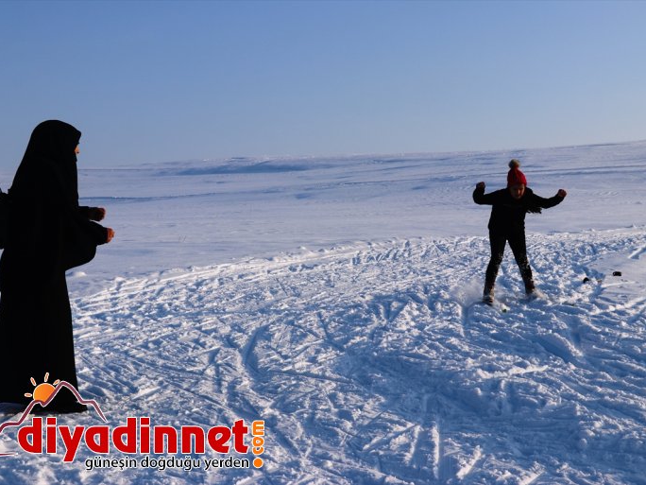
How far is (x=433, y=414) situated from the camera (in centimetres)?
476

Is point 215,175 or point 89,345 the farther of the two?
point 215,175

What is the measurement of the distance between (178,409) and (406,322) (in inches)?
122

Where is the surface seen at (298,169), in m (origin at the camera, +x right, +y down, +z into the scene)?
(-1.63, -4.93, 49.77)

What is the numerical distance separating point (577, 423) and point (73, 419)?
10.1 feet

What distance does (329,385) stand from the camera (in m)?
5.41

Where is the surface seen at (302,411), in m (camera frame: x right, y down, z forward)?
(-0.13, 1.11, 4.82)

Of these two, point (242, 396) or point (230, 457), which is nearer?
point (230, 457)

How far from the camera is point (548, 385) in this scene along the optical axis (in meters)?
5.20

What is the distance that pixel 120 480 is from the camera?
3704mm

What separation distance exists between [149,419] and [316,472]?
1364 millimetres

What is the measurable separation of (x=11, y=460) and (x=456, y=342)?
12.5 ft

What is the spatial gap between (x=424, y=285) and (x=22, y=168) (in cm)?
576

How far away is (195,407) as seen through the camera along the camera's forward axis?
4.92 meters

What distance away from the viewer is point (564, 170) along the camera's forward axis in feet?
112

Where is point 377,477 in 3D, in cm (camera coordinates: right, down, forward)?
(28, 120, 375)

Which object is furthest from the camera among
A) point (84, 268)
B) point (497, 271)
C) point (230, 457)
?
point (84, 268)

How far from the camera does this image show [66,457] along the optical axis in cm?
397

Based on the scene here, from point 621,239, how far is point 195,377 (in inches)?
386

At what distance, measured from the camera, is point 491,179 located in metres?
31.1

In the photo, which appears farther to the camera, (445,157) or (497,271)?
(445,157)

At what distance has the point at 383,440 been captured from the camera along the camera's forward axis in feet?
14.1

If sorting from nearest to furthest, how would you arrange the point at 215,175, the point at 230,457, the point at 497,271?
the point at 230,457
the point at 497,271
the point at 215,175
